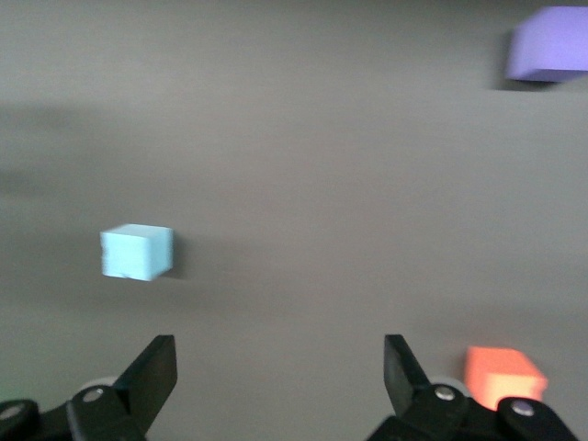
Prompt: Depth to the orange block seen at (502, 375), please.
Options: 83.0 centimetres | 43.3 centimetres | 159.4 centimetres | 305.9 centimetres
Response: 43.3 centimetres

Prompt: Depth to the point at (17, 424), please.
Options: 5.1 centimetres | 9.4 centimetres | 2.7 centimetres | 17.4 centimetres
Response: 9.4 centimetres

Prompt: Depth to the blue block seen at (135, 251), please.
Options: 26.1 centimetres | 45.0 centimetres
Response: 45.0 centimetres

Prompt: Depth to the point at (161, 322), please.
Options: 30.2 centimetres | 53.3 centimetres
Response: 53.3 centimetres

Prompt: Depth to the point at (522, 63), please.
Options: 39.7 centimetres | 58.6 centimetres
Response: 39.7 centimetres

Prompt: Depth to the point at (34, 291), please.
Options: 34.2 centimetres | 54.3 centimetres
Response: 54.3 centimetres

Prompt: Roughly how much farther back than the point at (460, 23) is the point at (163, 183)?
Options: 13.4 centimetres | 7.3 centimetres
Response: 7.3 centimetres

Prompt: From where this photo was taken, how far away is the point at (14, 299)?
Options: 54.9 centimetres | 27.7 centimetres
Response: 54.9 centimetres

